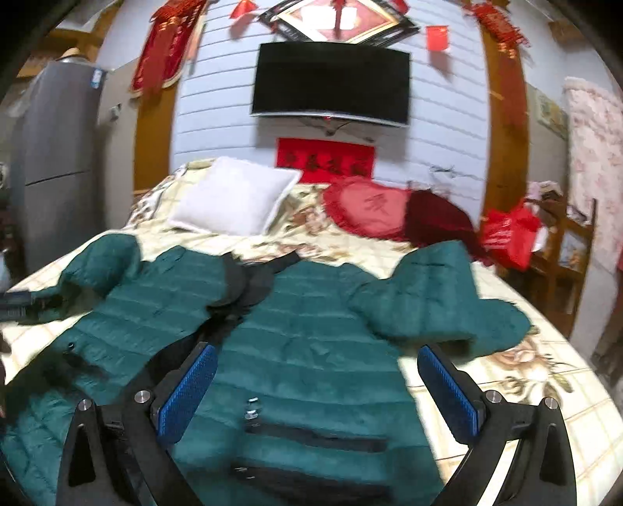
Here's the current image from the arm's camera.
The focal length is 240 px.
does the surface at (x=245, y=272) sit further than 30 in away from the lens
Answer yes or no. No.
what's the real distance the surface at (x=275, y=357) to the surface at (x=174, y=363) Approximately 4.1 in.
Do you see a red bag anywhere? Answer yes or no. Yes.
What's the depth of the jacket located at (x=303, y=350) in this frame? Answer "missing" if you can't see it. Approximately 10.1 in.
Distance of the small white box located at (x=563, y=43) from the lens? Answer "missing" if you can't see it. missing
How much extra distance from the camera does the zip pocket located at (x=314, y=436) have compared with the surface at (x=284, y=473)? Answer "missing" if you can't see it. Approximately 1.3 in.
